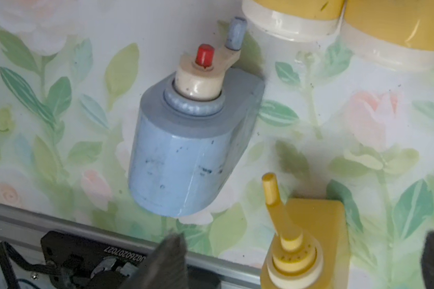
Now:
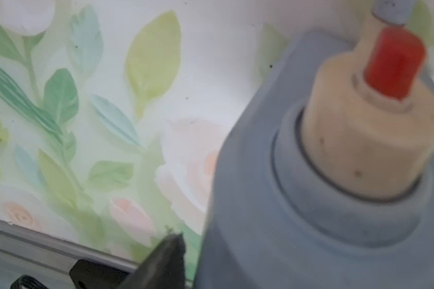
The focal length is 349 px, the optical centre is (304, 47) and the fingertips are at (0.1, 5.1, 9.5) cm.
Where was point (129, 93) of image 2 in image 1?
[105, 92]
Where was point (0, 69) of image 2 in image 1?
[21, 77]
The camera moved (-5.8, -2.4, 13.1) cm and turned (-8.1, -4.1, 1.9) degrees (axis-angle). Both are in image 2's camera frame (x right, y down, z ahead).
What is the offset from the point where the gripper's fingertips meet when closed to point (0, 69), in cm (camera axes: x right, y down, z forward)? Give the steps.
Same point in image 1: (21, 77)
Lens distortion: small
Without the rotation = (21, 77) rotated by (8.1, 4.1, -1.9) degrees = (61, 36)
Parallax in x = 61 - 0 = 61 px
Pixels from centre = 61 - 304 = -243 px
Depth = (focal length · move right - pixels from centre · move ahead) / parallax = (349 · (-5.8) - (-243) · 13.1) / 61 = (-2024.2 - (-3183.3)) / 61 = 1159.1 / 61 = 19.0 cm
Right of the camera = (x - centre x) · depth / focal length = (0 - 304) · 19.0 / 349 = -16.6 cm
Down from the camera = (y - centre y) · depth / focal length = (69 - 47) · 19.0 / 349 = 1.2 cm
From the fingertips = (right, down, depth) - fingertips = (-16.6, 1.2, 19.0) - (0.1, 5.1, 9.5) = (-16.7, -3.9, 9.5) cm
Between the fingers? no
